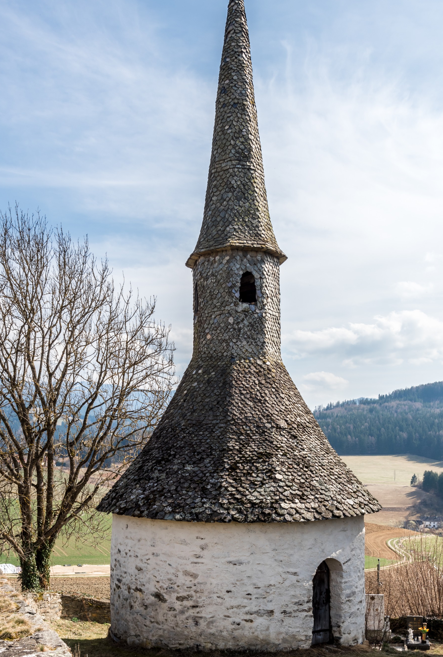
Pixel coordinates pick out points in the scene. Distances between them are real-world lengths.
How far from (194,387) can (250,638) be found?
5.75m

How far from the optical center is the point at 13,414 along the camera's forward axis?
639 inches

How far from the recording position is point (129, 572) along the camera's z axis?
11361 millimetres

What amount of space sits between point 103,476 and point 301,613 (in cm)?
897

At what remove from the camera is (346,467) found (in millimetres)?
13421

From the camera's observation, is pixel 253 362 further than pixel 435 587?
No

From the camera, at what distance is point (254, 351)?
13.8m

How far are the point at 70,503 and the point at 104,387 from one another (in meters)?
3.70

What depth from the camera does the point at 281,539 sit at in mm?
10504

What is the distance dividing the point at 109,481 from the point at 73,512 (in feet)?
5.81

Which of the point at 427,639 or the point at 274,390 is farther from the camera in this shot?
the point at 427,639

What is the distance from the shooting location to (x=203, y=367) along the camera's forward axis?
13767mm

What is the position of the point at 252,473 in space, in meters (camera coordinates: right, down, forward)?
(0.63, 3.01, 10.99)

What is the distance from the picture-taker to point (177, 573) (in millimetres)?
10540

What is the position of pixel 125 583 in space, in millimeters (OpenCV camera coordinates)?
(-2131, 5685, 11421)

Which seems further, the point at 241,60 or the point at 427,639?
the point at 427,639

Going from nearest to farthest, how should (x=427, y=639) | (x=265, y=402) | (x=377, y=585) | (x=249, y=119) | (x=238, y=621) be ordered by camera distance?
(x=238, y=621)
(x=265, y=402)
(x=249, y=119)
(x=427, y=639)
(x=377, y=585)

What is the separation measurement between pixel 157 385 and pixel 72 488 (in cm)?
435

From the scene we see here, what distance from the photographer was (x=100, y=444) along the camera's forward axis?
54.6ft

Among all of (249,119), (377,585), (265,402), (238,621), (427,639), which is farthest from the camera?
(377,585)

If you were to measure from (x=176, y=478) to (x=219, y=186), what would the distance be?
8.10m

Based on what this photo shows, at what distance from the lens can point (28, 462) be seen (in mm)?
14996

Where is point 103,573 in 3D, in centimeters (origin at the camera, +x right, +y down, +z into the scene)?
(-907, 1891, 3954)
